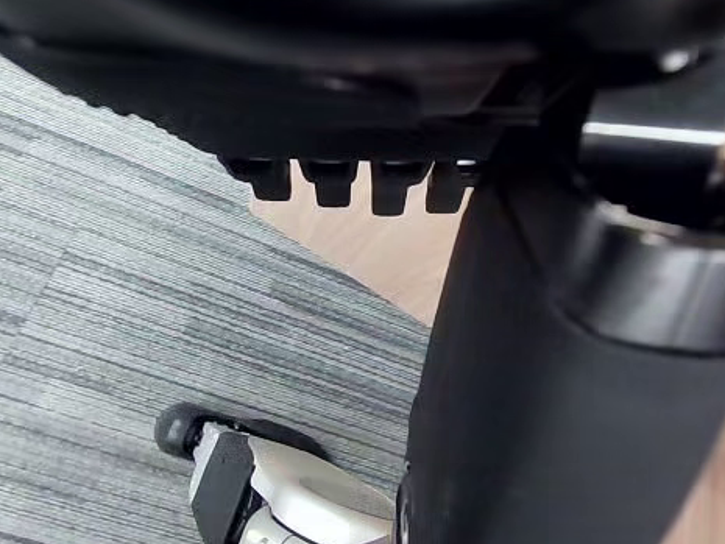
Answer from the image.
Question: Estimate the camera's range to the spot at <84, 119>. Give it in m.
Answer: 0.595 meters

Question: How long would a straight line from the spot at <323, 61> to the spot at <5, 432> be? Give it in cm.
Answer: 61.0 centimeters

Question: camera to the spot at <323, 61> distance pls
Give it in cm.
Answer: 4.4 centimeters

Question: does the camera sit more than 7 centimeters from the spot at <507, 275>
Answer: No

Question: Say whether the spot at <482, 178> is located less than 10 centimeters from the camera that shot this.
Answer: Yes

